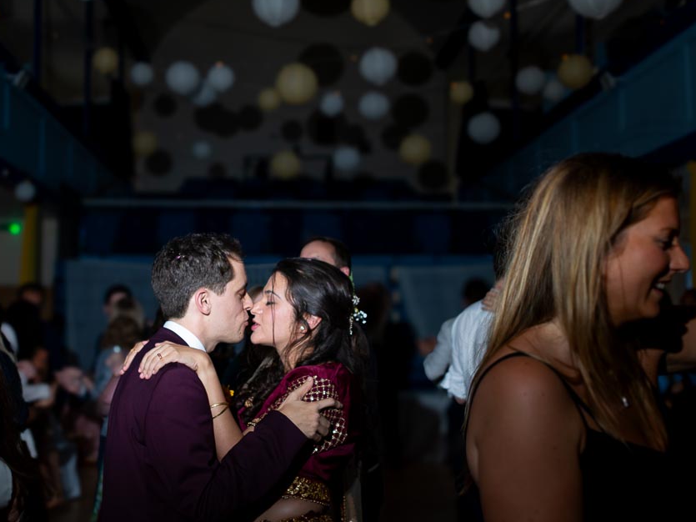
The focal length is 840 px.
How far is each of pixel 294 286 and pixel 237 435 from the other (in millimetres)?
497

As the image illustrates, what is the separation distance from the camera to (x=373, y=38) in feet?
48.3

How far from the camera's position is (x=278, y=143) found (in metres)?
14.5

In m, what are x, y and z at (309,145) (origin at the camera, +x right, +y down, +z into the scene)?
(-0.67, -2.01, 14.54)

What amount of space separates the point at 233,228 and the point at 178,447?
365 inches

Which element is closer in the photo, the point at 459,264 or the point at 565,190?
the point at 565,190

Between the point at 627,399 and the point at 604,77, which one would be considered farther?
the point at 604,77

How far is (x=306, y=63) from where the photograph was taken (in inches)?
577

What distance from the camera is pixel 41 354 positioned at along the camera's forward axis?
565cm

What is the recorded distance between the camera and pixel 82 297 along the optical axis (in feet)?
29.4

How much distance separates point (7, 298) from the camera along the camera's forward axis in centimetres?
1121

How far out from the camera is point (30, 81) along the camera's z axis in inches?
318

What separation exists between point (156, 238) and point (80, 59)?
383 cm

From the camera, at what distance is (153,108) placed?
14.4m

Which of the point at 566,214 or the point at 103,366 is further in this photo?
the point at 103,366

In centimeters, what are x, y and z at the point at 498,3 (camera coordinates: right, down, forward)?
(142, -246, 811)

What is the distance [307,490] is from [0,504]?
2.64 ft

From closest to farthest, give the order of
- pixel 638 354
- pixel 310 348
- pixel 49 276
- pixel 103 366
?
1. pixel 638 354
2. pixel 310 348
3. pixel 103 366
4. pixel 49 276

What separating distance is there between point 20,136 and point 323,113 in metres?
6.06

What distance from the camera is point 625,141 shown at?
7719 mm

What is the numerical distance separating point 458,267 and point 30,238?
4669 millimetres

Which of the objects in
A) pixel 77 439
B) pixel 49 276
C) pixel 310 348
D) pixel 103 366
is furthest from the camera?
pixel 49 276

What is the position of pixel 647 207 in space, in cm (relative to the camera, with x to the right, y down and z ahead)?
(44, -8, 128)
